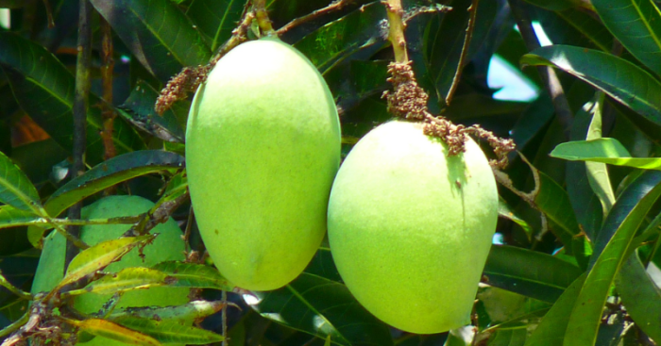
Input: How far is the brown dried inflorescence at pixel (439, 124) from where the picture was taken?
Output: 0.477 m
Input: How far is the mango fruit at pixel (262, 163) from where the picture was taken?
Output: 0.469 m
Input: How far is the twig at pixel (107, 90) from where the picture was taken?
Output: 0.654 m
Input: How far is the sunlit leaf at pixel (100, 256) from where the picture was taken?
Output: 0.512 m
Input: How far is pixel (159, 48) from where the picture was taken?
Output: 0.589 m
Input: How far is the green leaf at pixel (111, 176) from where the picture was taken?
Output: 0.564 m
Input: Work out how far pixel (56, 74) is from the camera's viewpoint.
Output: 0.668 m
